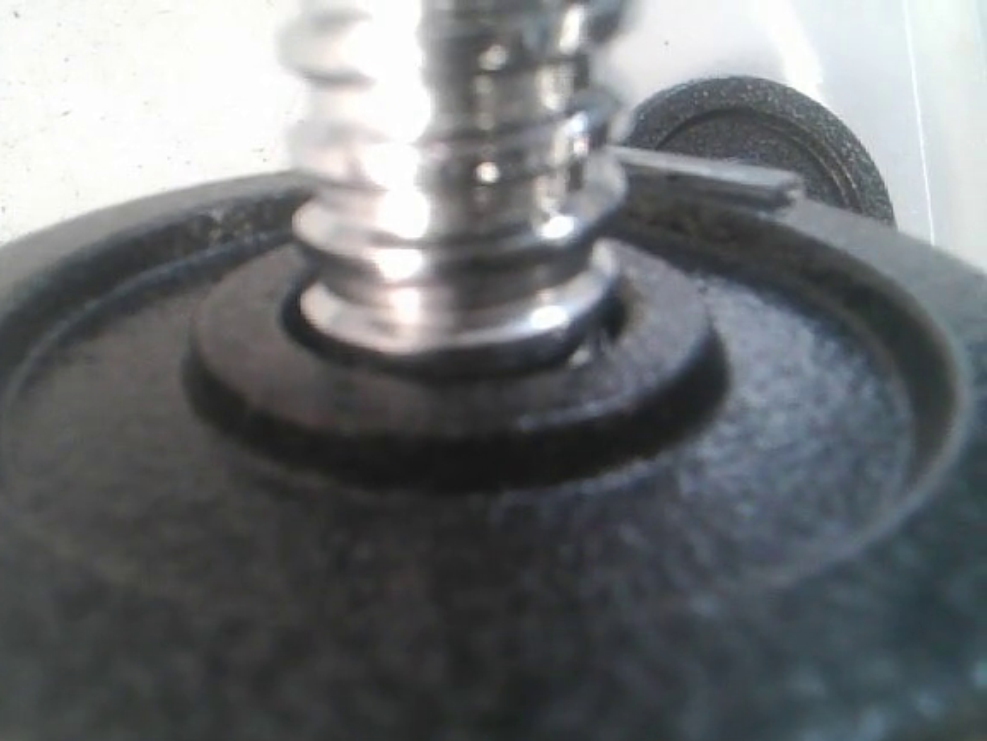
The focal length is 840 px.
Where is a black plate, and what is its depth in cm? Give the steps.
Pixel: (769, 134)
Endpoints: (652, 98), (877, 167)
Size in the image = sqrt((877 - 652)^2 + (167 - 98)^2) = 235 px
Physical size: about 6.7 cm
Distance = focal length * physical size / size in the image = 840 * 6.7 / 235 = 23.9 cm
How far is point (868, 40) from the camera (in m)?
0.268
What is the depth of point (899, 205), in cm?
25.6
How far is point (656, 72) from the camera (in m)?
0.252
